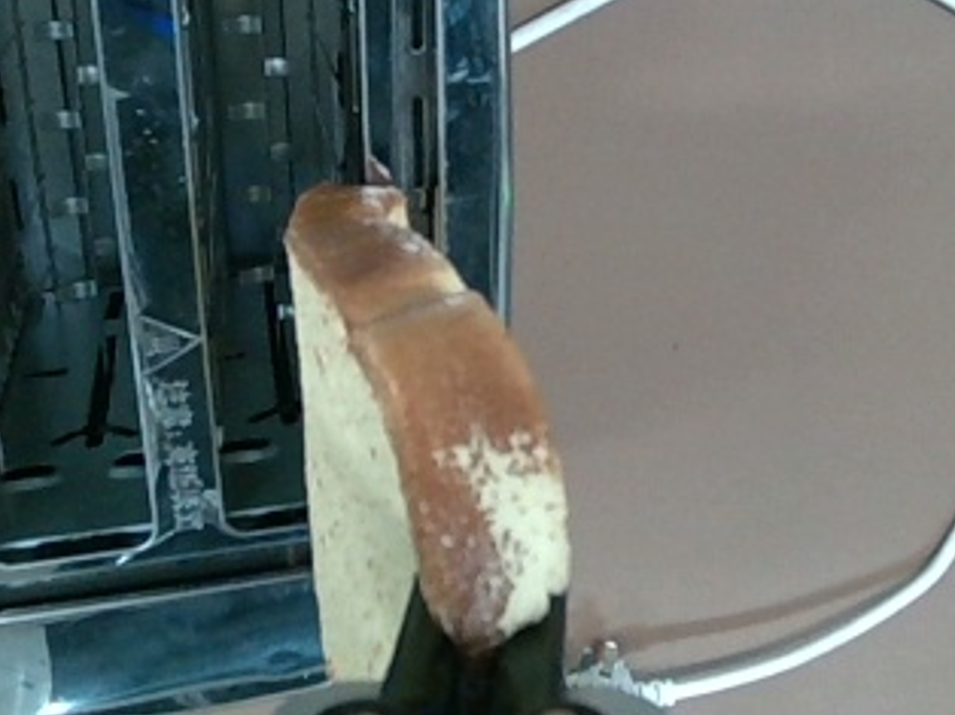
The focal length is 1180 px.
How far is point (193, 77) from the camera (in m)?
0.240
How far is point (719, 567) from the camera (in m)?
0.563
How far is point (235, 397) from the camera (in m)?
0.275
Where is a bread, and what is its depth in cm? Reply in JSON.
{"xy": [427, 442], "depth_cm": 13.3}
